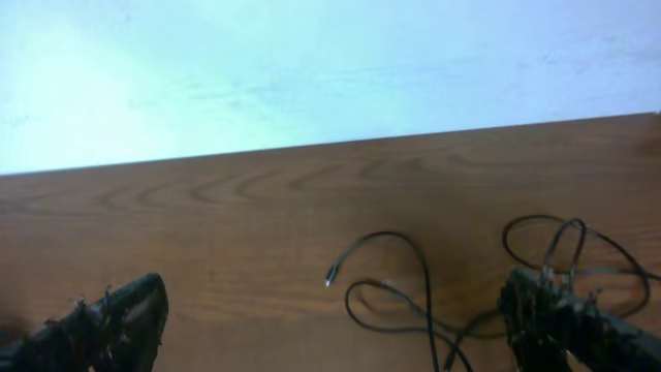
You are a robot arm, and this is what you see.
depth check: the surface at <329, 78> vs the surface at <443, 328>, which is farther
The surface at <329, 78>.

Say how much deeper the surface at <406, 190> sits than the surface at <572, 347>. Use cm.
Around 52.9cm.

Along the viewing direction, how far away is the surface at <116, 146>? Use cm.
Around 68.8cm.

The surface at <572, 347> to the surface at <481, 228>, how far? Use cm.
Around 50.0cm.

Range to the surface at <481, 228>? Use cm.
Around 52.4cm.

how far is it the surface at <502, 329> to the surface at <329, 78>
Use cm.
Around 45.7cm.

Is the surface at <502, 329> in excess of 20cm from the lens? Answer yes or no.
Yes.

